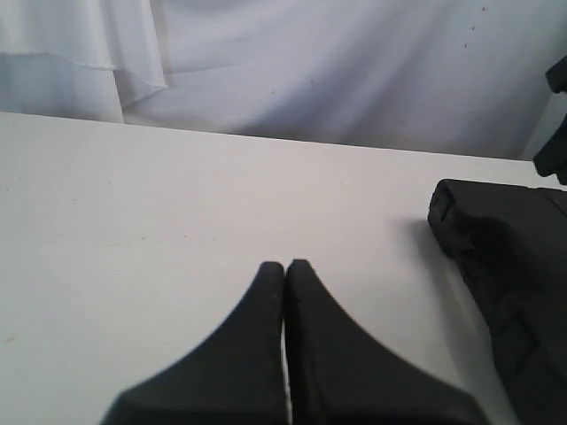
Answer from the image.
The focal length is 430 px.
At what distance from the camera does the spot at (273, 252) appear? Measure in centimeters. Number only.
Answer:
44.1
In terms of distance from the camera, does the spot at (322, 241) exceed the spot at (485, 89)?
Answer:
no
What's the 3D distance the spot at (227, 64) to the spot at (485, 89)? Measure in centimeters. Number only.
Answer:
49.8
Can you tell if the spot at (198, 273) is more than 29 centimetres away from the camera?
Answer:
yes
